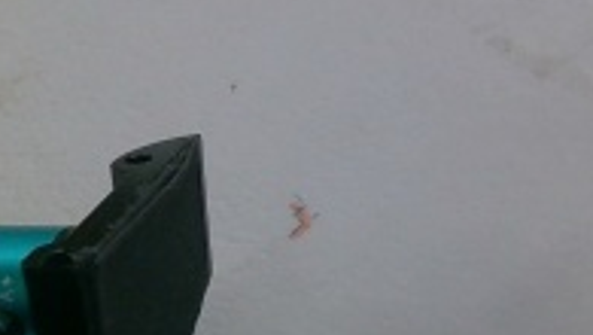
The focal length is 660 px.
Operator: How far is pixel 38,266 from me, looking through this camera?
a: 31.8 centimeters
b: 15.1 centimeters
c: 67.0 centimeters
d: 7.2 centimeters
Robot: d: 7.2 centimeters
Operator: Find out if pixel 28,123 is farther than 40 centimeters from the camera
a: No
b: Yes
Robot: a: No
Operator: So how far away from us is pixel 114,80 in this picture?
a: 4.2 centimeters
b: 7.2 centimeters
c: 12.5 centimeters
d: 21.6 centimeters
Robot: d: 21.6 centimeters
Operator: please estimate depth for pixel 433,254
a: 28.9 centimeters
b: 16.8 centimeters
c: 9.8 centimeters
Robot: b: 16.8 centimeters
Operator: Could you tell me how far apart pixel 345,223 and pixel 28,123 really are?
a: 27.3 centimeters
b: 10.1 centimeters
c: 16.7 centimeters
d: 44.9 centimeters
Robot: b: 10.1 centimeters
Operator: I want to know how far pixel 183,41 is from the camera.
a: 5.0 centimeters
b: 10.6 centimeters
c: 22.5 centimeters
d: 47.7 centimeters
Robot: c: 22.5 centimeters
